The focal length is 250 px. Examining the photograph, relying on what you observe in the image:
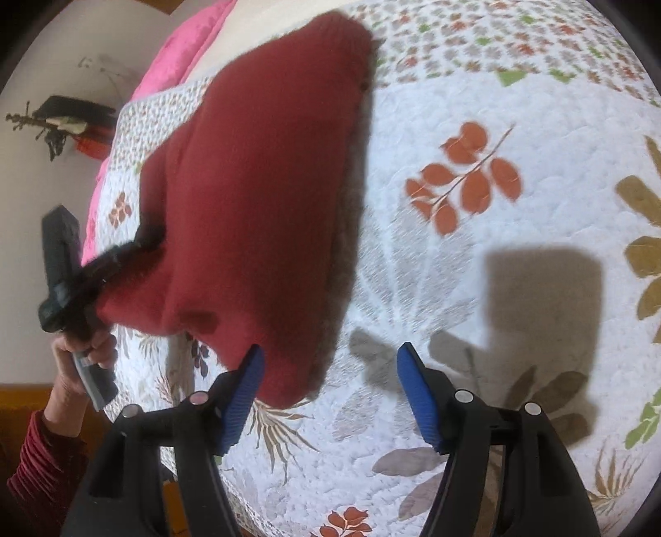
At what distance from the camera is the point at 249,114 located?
0.13m

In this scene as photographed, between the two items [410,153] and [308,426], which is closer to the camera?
[410,153]

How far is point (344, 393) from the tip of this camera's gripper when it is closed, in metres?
0.06

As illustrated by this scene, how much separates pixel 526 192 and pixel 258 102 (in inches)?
6.89

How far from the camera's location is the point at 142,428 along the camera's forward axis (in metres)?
0.06

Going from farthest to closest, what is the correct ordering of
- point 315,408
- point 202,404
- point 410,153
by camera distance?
point 315,408, point 410,153, point 202,404

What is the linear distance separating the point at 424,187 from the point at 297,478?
256 millimetres

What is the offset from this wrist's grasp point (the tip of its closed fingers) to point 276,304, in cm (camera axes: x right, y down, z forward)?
(-3.4, -2.2, 2.0)

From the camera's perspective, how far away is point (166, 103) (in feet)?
1.11

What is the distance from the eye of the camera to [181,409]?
66mm

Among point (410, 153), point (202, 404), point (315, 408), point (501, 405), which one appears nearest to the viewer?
point (202, 404)

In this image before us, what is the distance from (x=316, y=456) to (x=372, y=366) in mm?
97

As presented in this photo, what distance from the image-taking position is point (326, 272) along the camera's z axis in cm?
17.2

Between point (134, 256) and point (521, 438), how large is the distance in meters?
0.30

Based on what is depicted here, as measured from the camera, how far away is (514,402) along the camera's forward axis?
0.11 meters

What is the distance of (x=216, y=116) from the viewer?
0.14 meters

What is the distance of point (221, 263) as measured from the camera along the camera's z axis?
13.9 centimetres

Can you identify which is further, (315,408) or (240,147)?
(315,408)

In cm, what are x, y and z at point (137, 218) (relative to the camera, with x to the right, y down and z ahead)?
(-36.9, -11.7, 37.2)

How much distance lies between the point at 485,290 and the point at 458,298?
0.02 m

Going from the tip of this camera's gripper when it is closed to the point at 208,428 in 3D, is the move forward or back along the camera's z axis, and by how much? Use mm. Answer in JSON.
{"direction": "back", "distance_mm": 65}

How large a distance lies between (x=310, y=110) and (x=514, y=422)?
0.19m

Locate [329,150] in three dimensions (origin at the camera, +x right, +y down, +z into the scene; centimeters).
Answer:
(-0.1, -8.2, 14.7)

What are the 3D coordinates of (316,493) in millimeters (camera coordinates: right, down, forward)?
(-13, 193, 169)

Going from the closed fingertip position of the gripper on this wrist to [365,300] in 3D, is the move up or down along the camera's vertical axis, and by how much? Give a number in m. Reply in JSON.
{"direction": "up", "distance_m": 0.023}

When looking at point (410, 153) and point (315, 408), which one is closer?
point (410, 153)

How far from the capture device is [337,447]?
0.542 ft
